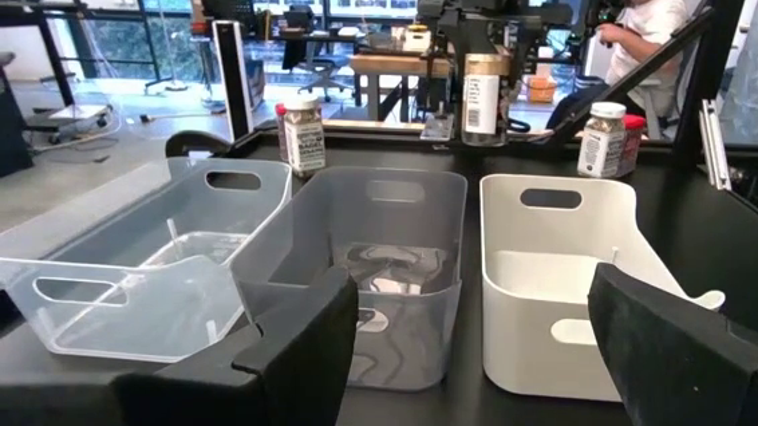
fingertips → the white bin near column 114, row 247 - 446 mm
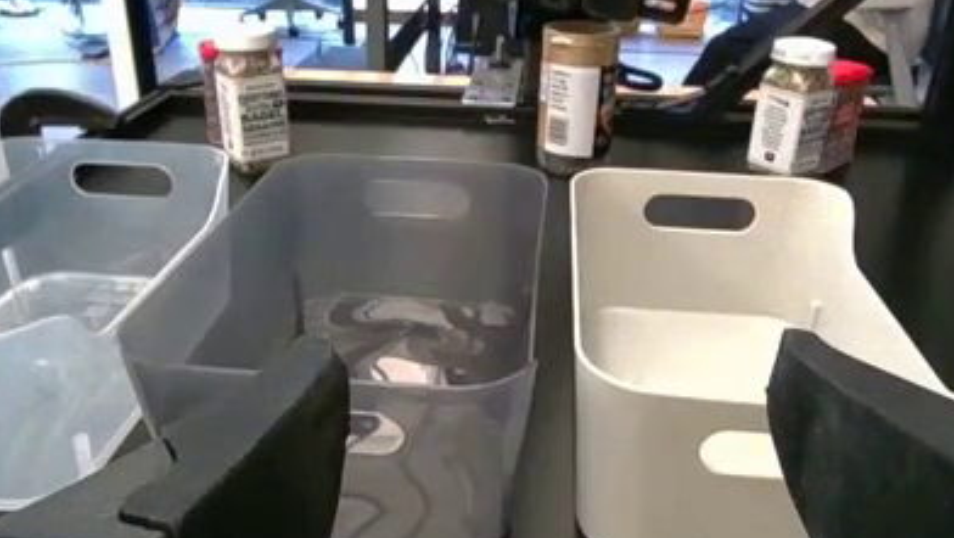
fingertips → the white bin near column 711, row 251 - 350 mm
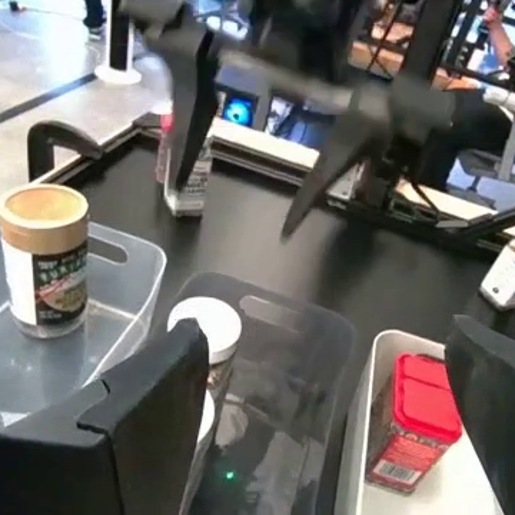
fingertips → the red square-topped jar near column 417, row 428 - 239 mm
